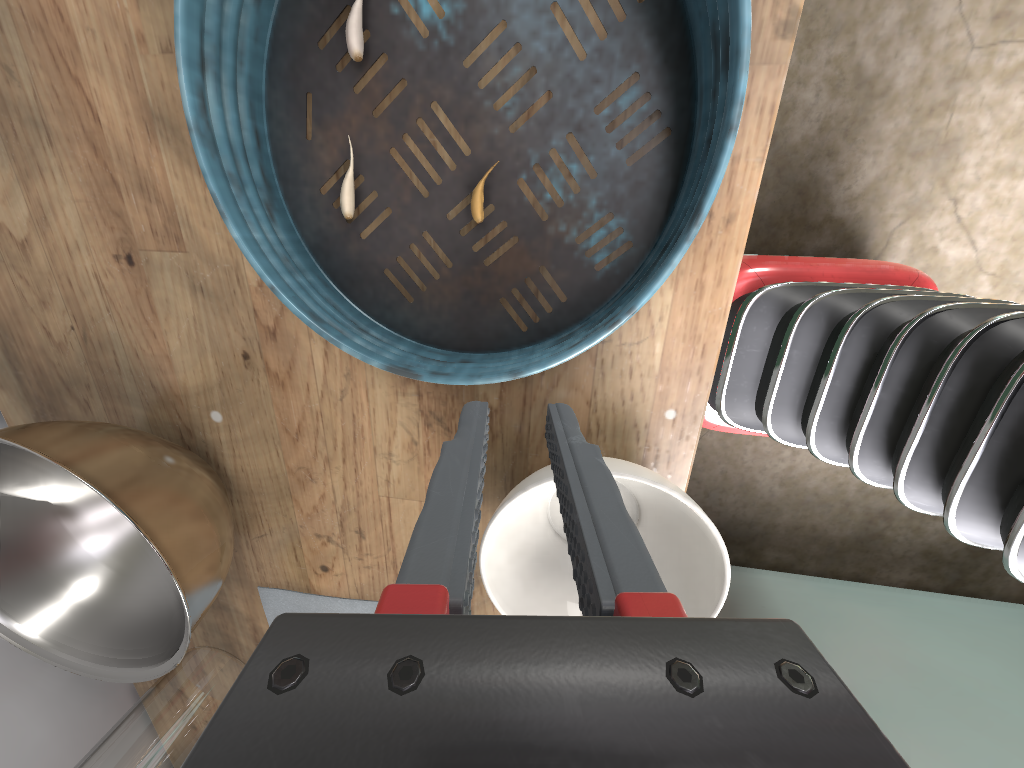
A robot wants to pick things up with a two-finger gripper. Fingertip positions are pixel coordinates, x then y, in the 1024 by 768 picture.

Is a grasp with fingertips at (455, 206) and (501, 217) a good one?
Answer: Yes

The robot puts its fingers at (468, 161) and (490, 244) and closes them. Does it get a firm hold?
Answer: No

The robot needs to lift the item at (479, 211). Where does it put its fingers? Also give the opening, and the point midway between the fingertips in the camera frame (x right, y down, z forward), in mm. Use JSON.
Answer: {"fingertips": [[443, 210], [518, 196]], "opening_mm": 47, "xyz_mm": [-19, -109, 222]}

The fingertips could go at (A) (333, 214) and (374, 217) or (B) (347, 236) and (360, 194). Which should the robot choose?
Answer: A

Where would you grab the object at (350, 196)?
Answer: [[334, 190], [371, 189]]

